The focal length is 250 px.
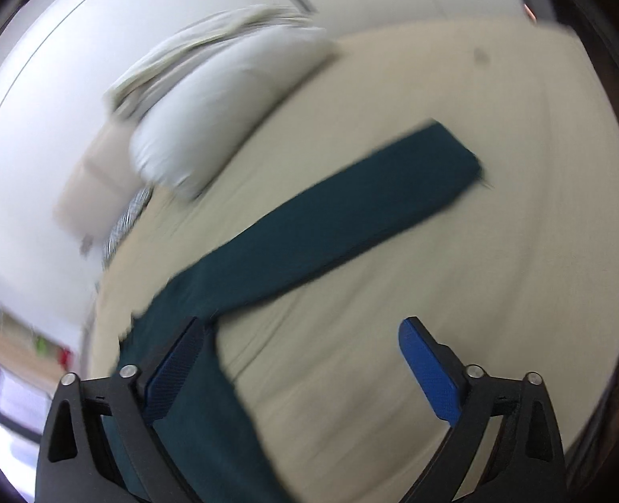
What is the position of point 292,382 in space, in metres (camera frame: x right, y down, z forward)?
(-0.014, 0.114, 0.193)

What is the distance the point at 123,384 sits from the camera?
6.1 cm

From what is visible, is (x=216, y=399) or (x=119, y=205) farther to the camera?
(x=119, y=205)

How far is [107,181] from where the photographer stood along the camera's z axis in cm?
126.0

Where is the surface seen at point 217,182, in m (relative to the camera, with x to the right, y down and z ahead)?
(-0.204, -0.154, 0.508)

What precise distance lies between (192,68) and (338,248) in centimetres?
55.0

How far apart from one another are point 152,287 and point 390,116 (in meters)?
0.58

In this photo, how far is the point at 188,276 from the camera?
385 mm

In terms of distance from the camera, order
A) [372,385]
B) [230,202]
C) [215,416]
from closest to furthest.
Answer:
[372,385] < [215,416] < [230,202]

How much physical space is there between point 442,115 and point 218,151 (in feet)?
1.47

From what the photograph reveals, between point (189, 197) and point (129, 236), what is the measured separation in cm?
91.9

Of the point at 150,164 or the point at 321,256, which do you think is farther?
the point at 150,164

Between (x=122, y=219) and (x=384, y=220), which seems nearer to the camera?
(x=384, y=220)

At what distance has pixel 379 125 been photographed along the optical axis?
279 mm

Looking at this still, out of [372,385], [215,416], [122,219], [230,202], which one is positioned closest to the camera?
[372,385]

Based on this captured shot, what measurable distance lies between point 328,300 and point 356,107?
308mm

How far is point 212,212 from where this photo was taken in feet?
1.47

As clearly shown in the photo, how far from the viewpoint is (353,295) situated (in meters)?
0.21

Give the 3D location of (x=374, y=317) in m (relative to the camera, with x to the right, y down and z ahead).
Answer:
(0.053, 0.054, 0.192)

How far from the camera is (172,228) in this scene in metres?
0.59

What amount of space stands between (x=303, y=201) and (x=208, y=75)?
410 millimetres

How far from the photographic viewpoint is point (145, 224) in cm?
92.2

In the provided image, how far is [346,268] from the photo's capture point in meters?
0.22
